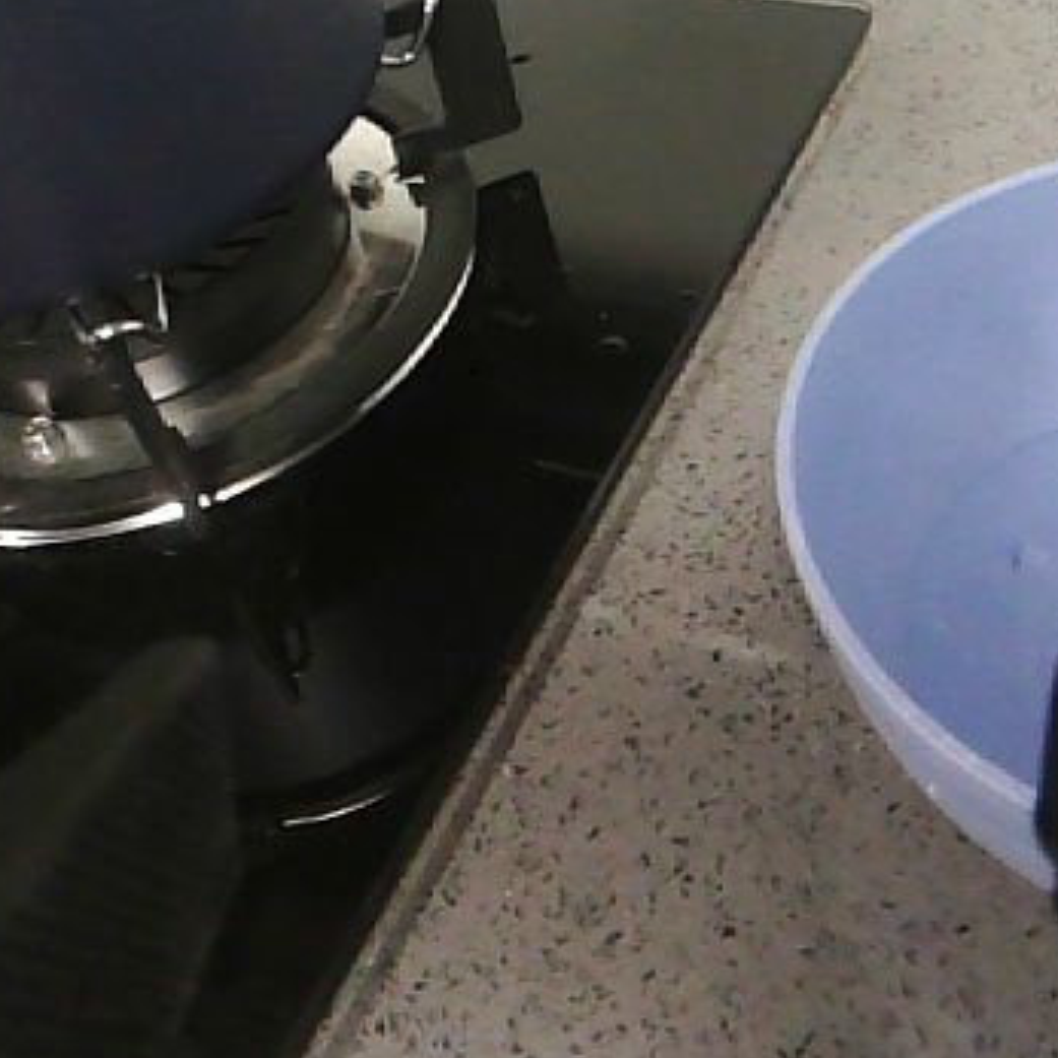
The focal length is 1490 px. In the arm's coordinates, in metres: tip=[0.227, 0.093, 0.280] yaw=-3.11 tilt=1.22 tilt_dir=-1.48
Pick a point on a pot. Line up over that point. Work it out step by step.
Pot: at (35, 86)
Spot straight below the gripper: below the image
Error right in the image ≈ -0.117 m
Error up in the image ≈ 0.170 m
Image right, in the arm's axes = (cos(yaw), sin(yaw)) = (cos(-3.11), sin(-3.11)) = (-1.000, -0.032)
Image up, in the arm's axes = (-sin(yaw), cos(yaw)) = (0.032, -1.000)
Move = error right * image right + error up * image up = -0.117 * (-1.000, -0.032) + 0.170 * (0.032, -1.000) = (0.122, -0.166) m
Target = tip + move = (0.227, 0.093) + (0.122, -0.166) = (0.349, -0.073) m
Distance to move = sqrt(0.122^2 + (-0.166)^2) = 0.206 m
Lined up before the move (within 0.02 m)? 0.206 >= 0.02, so no
